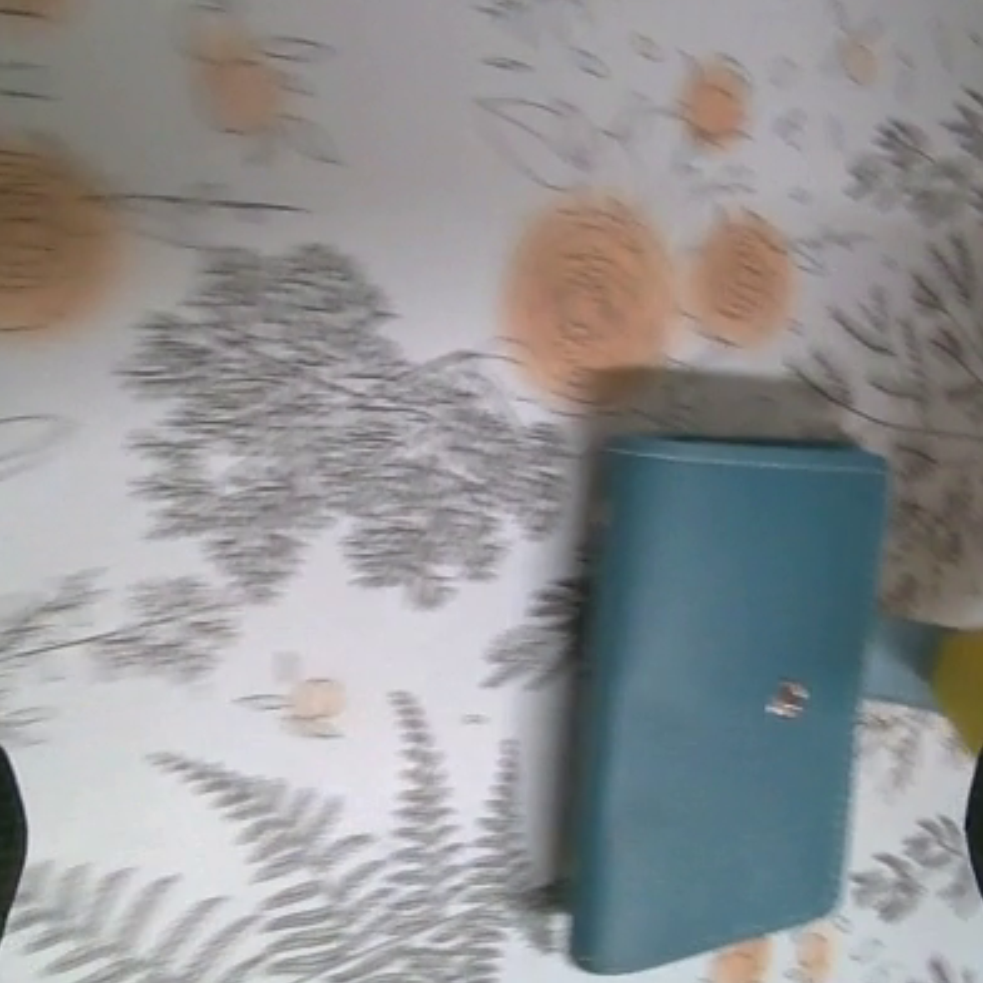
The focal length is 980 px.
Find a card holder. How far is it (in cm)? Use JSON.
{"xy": [718, 703], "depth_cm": 19.4}
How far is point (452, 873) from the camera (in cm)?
18.8
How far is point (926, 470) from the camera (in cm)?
25.6
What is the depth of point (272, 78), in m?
0.159
